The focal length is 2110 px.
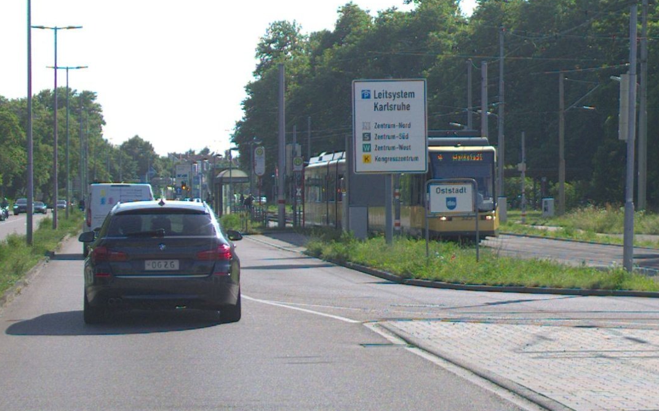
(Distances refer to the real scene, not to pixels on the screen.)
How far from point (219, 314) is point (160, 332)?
3512mm

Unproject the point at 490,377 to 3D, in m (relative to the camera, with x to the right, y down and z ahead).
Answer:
(1.34, 1.43, 17.53)

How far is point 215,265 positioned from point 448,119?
3007cm

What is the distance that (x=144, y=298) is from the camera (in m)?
23.8

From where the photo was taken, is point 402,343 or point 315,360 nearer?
point 315,360

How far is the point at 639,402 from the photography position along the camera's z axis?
15.5 m

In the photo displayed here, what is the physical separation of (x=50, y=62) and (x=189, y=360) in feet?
141

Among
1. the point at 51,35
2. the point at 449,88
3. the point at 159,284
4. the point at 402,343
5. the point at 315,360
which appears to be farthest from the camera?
the point at 51,35

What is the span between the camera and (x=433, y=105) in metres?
53.8

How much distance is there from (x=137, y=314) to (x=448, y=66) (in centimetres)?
2806

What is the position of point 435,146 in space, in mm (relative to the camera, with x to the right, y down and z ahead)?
(2708, -1508, 53850)

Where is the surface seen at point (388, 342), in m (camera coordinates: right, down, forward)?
(0.62, 1.42, 21.94)

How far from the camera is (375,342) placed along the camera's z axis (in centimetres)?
2187

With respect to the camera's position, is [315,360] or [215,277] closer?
[315,360]

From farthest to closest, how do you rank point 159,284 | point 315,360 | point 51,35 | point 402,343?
1. point 51,35
2. point 159,284
3. point 402,343
4. point 315,360

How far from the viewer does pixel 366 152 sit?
5385 cm

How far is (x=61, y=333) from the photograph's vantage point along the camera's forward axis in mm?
22916

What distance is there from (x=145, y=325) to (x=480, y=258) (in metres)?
19.8

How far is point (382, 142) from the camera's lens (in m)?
53.9

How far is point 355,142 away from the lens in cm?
5397

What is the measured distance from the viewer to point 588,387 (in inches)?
648

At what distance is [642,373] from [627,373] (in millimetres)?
119
